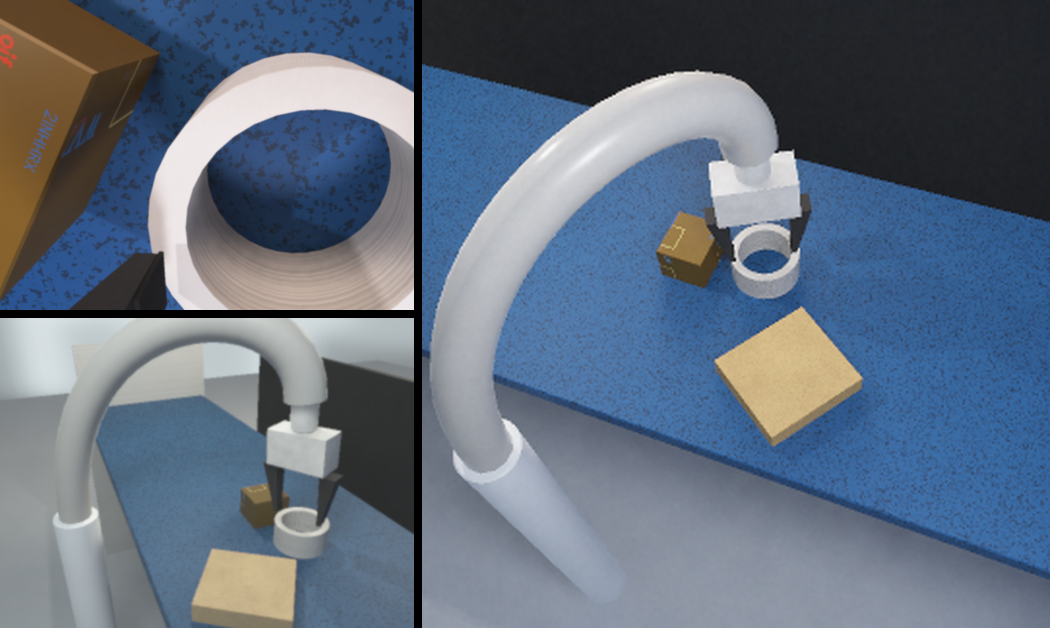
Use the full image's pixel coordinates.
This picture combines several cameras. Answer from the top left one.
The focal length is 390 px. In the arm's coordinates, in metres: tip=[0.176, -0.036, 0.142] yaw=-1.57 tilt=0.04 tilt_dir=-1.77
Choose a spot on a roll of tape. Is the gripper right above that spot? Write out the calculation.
Roll of tape: at (347, 271)
Where the gripper would land: (289, 194)
Offset right in the picture ≈ 0.022 m
Offset up in the picture ≈ -0.023 m
Picture right, in the arm's axes = (cos(yaw), sin(yaw)) = (cos(-1.57), sin(-1.57)) = (0.001, -1.000)
Picture up, in the arm's axes = (-sin(yaw), cos(yaw)) = (1.000, 0.001)
Move = offset right × picture right + offset up × picture up = 0.022 × (0.001, -1.000) + (-0.023) × (1.000, 0.001) = (-0.023, -0.022) m
New position = tip + move = (0.176, -0.036) + (-0.023, -0.022) = (0.153, -0.058) m
Length of the move = √((-0.023)² + (-0.022)²) = 0.032 m
Lined up (within 0.02 m)? 0.032 ≥ 0.02, so no
